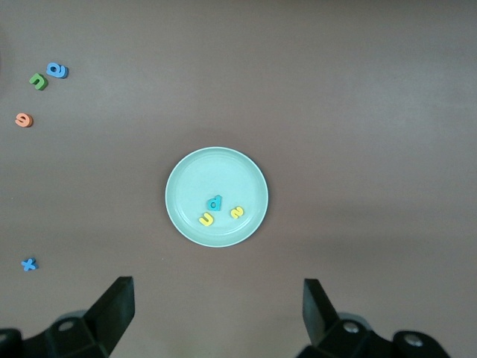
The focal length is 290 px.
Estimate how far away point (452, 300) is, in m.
0.614
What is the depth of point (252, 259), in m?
0.601
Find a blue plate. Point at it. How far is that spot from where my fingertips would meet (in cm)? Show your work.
Where the fingertips would meet: pixel (221, 285), depth ≈ 16.4 cm
Blue plate: pixel (216, 182), depth ≈ 57.0 cm
Ahead = object depth - fingertip depth = 57.0 - 16.4 = 40.6 cm
Right of the fingertips ≈ -3.6 cm
Down from the fingertips ≈ -5.5 cm
Distance = sqrt(ahead^2 + right^2 + down^2) = sqrt(40.6^2 + (-3.6)^2 + (-5.5)^2) = 41.1 cm
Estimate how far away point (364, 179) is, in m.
0.575
